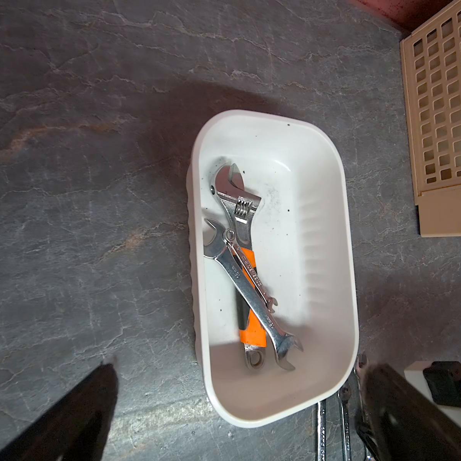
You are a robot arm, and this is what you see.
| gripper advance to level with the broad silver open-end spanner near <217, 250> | 15cm |
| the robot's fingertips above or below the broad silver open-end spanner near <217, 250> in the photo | below |
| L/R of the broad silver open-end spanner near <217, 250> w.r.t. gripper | left |
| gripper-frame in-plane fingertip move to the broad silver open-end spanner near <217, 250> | left 2cm; down 4cm |
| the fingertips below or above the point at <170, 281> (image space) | below |
